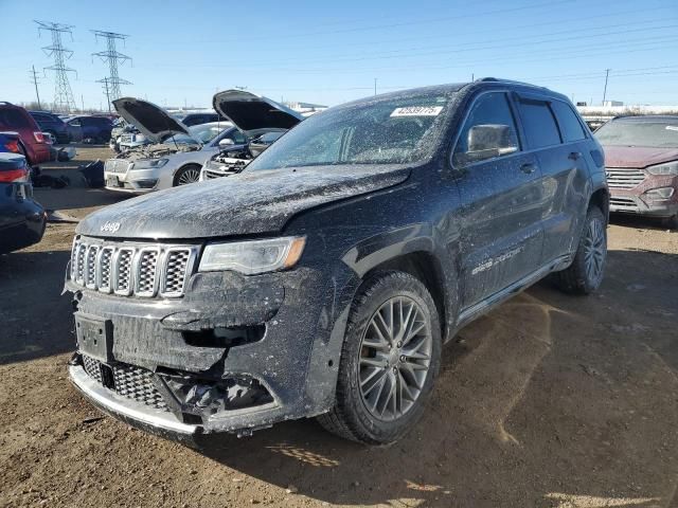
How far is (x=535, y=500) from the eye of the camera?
2.26 meters

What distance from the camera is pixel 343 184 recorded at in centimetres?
266

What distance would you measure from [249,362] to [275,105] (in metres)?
6.40

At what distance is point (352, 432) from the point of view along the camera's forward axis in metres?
2.45

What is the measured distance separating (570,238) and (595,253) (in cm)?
81

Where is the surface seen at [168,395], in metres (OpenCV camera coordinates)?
(-0.70, 0.59, 2.16)

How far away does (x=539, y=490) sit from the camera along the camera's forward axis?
7.61 ft

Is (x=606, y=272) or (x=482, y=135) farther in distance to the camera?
(x=606, y=272)

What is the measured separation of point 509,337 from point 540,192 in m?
1.11

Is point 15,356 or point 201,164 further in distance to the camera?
point 201,164

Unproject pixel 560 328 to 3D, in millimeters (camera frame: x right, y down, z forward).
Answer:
(1768, 595, 4148)

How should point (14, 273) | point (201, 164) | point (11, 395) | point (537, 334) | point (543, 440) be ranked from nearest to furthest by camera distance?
point (543, 440) < point (11, 395) < point (537, 334) < point (14, 273) < point (201, 164)

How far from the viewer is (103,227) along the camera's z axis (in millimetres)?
2500

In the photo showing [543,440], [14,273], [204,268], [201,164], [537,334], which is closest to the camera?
[204,268]

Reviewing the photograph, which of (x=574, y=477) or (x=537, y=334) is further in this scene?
(x=537, y=334)

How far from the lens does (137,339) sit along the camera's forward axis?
2.22 meters

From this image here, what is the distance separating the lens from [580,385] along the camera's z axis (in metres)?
3.24

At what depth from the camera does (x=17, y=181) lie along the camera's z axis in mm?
5289

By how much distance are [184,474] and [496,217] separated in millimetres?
2293

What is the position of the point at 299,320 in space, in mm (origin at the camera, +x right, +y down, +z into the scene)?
(-163, 272, 2141)

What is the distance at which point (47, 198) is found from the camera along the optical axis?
11.0 m

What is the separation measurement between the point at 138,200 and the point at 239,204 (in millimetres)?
781

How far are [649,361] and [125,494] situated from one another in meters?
3.35
